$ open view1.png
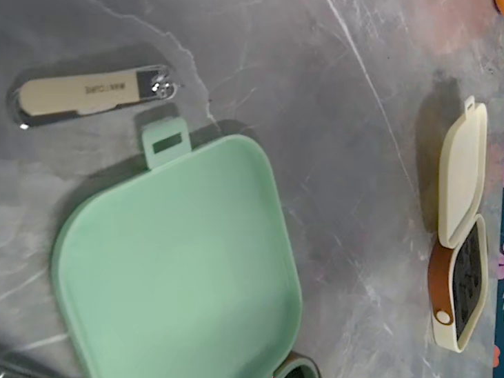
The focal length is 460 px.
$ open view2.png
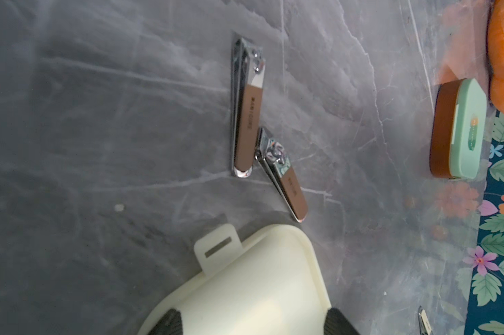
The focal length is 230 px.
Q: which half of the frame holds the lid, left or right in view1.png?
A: left
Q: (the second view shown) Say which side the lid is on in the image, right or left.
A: right
